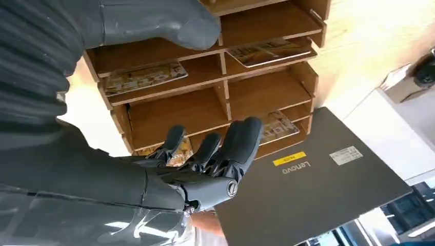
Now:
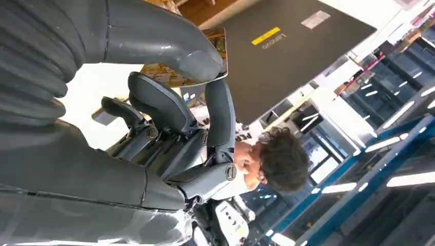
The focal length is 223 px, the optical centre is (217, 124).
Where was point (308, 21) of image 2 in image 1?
[337, 155]
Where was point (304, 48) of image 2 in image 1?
[327, 187]
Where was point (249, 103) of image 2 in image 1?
[252, 239]
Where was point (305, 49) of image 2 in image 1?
[327, 190]
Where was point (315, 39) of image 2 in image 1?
[342, 178]
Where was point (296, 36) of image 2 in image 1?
[321, 169]
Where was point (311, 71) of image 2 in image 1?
[329, 221]
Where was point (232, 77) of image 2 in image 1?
[243, 198]
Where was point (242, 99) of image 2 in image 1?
[246, 231]
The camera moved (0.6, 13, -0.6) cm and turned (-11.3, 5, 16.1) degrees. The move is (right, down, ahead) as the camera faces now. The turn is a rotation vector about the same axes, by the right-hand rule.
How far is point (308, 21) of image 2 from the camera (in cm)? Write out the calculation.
In image 1: (337, 155)
Lens distortion: small
Without the rotation = (337, 155) rotated by (11.3, -5, -16.1) degrees = (311, 80)
Disparity in y = 80 - 21 = 59 px
Pixels from centre = 80 - 124 = -44 px
Depth = (focal length * move down - pixels from centre * move ahead) / disparity = (223 * 13 - (-44) * (-0.6)) / 59 = (2899 - 26.4) / 59 = 2872.6 / 59 = 48.7 cm
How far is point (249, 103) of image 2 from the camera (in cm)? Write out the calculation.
In image 1: (252, 239)
Lens distortion: small
Without the rotation = (252, 239) rotated by (11.3, -5, -16.1) degrees = (253, 177)
Disparity in y = 177 - 103 = 74 px
Pixels from centre = 177 - 124 = 53 px
Depth = (focal length * move down - pixels from centre * move ahead) / disparity = (223 * 13 - 53 * (-0.6)) / 74 = (2899 - (-31.8)) / 74 = 2930.8 / 74 = 39.6 cm
